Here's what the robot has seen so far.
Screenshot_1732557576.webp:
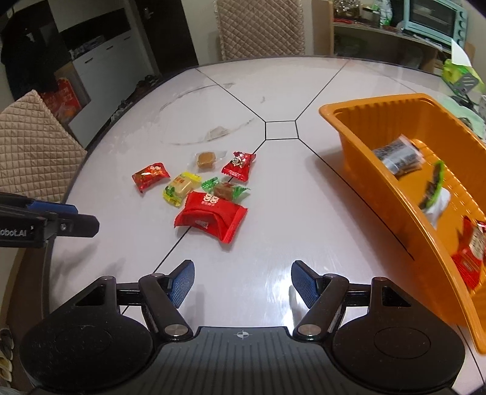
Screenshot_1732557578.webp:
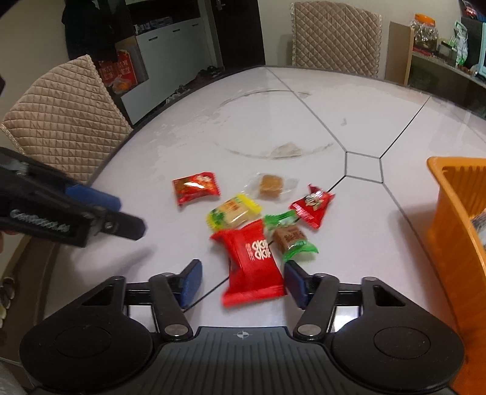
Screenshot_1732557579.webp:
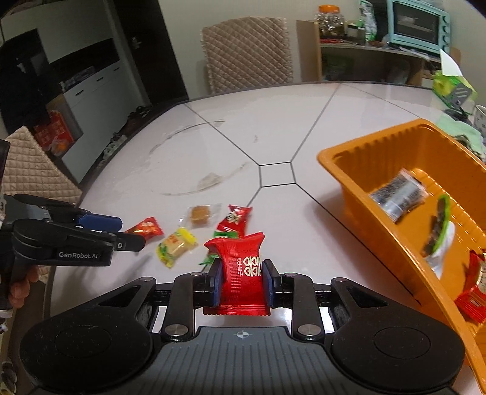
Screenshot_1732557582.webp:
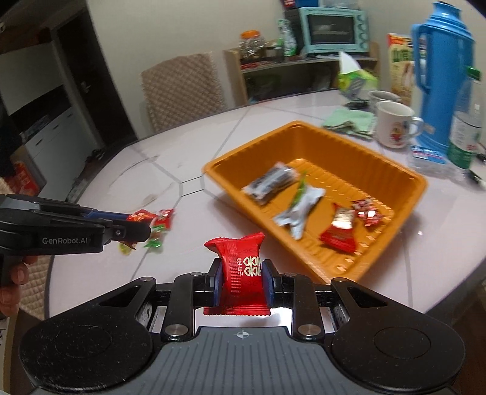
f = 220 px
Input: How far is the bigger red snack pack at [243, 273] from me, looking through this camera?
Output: Its depth is about 13.2 cm.
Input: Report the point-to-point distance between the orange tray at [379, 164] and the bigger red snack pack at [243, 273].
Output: roughly 27.9 cm
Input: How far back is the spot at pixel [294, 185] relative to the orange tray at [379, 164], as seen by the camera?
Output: Looks like 8.6 cm.
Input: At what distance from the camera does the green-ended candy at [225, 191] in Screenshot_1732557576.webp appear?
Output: I'd say 22.9 cm.
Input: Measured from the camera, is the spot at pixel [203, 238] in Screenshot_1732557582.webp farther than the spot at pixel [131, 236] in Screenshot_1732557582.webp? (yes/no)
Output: yes
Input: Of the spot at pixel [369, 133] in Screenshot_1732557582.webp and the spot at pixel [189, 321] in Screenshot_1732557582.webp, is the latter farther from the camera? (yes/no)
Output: no
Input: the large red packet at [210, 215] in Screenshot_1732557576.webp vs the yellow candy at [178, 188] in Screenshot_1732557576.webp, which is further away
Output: The yellow candy lies farther out.
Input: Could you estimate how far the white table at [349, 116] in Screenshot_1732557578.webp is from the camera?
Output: Maybe 30.5 cm.
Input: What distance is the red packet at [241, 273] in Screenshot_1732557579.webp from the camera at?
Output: 13.2 cm from the camera.
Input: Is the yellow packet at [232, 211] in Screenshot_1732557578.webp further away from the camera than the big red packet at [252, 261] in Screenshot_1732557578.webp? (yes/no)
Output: yes
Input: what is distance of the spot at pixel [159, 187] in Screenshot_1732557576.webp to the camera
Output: Around 27.7 cm.
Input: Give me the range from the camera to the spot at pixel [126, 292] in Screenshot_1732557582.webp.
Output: Looks like 7.6 cm.
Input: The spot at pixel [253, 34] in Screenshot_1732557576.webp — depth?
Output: The spot at pixel [253, 34] in Screenshot_1732557576.webp sits about 89.0 cm away.
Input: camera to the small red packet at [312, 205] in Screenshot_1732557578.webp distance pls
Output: Its depth is about 18.8 cm.
